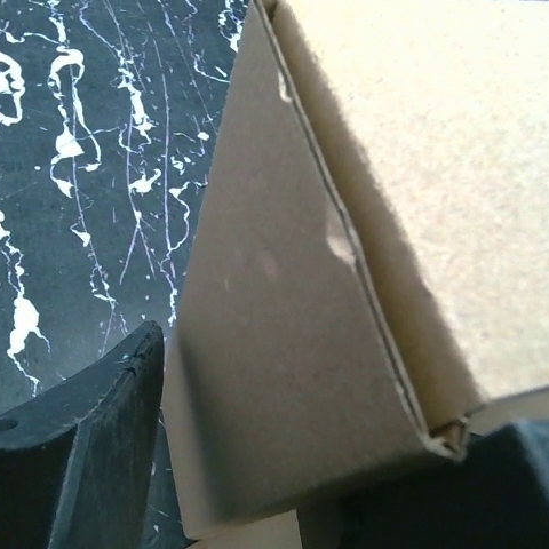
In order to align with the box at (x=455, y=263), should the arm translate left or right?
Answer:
right
